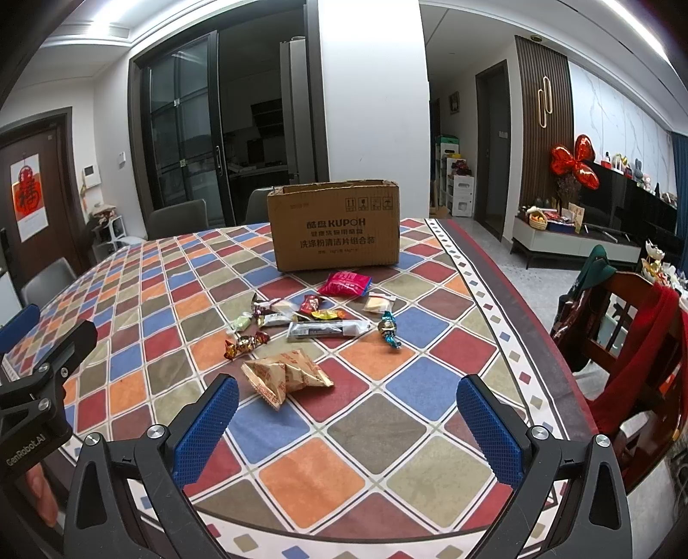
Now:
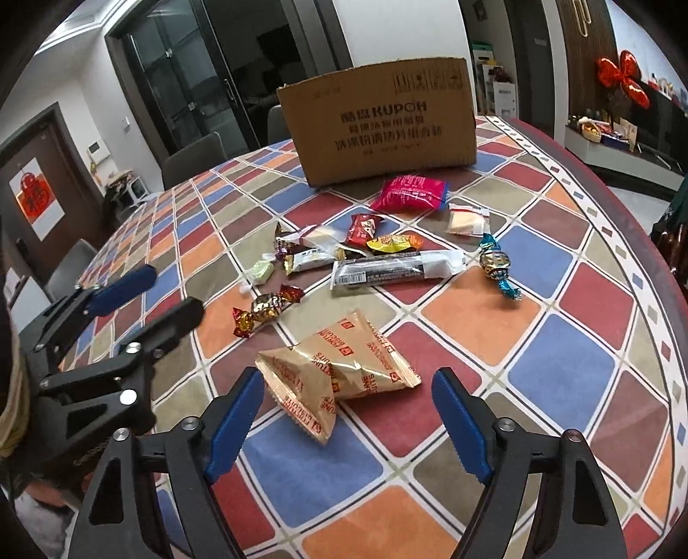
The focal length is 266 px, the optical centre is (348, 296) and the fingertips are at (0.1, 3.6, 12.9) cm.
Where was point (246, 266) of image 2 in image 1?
[230, 319]
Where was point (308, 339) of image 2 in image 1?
[273, 356]
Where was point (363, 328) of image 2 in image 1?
[303, 356]
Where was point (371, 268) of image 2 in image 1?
[312, 327]
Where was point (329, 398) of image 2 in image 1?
[283, 382]
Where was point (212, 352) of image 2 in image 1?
[205, 367]
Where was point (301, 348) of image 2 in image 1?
[269, 359]
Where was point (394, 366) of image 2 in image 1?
[319, 376]
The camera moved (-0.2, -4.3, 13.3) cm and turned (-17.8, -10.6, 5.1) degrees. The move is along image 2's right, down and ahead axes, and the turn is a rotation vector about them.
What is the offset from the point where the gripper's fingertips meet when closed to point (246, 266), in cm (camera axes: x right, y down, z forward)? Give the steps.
Same point in image 1: (230, 319)
Lens distortion: too large to triangulate
Depth by eye ≈ 26.6 cm
Right of the camera ≈ -10.8 cm
Down from the camera ≈ -3.1 cm
From the fingertips = (right, down, depth) − fingertips = (-10.8, -3.1, 26.6) − (0.1, 3.6, 12.9) = (-10.9, -6.7, 13.7) cm
Between the fingers? no
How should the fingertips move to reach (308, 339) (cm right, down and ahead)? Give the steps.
Same point in image 1: (273, 356)
Lens distortion: small
With the camera's turn undone = (273, 356) rotated by (17.8, 10.6, -5.1) degrees = (327, 276)
Parallax in y = 276 − 339 = -63 px
Pixels from centre = 276 − 296 = -20 px
Depth = (focal length × move down − pixels from centre × move ahead) / parallax = (266 × (-4.3) − (-20) × 13.3) / (-63) = (-1143.8 − (-266)) / (-63) = -877.8 / (-63) = 13.9 cm
Right of the camera = (x − centre x) × depth / focal length = (308 − 348) × 13.9 / 266 = -2.1 cm
Down from the camera = (y − centre y) × depth / focal length = (339 − 296) × 13.9 / 266 = 2.2 cm
From the fingertips = (right, down, depth) − fingertips = (-2.1, 2.2, 13.9) − (0.1, 3.6, 12.9) = (-2.2, -1.4, 1.0) cm
Between the fingers? maybe
